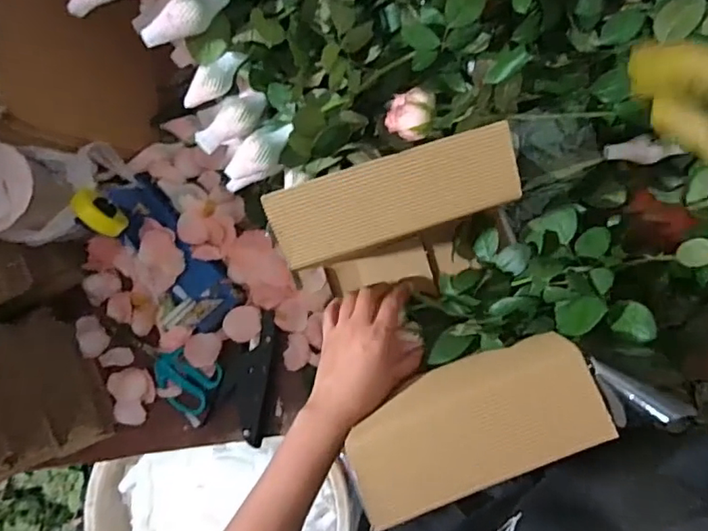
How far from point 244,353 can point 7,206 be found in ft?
0.960

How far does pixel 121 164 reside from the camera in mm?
661

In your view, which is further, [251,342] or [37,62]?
[251,342]

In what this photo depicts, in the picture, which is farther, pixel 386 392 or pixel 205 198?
pixel 205 198

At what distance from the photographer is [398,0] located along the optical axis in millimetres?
511

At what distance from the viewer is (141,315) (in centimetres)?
69.9

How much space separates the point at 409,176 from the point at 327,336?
0.210 meters

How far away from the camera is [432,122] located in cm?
52.2

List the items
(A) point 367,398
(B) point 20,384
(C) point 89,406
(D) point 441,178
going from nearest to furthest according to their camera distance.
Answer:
(D) point 441,178, (A) point 367,398, (B) point 20,384, (C) point 89,406

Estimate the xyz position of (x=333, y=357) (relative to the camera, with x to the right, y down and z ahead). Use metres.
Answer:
(-0.020, 0.090, 0.546)

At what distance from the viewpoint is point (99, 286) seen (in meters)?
0.706

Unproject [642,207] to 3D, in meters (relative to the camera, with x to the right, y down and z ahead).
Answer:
(0.337, -0.068, 0.601)

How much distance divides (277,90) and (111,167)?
0.791 ft

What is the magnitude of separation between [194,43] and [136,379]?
41.9cm

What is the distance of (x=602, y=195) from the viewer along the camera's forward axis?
60.6 centimetres

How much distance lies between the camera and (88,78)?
23.91 inches

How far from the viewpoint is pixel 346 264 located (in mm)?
630

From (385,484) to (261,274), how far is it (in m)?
0.302

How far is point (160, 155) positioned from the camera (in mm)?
685

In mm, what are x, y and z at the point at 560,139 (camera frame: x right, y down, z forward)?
(218, -133, 541)

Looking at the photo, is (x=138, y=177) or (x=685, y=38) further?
(x=138, y=177)

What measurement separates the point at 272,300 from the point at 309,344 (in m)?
0.071

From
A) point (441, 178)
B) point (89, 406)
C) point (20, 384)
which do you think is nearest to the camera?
point (441, 178)
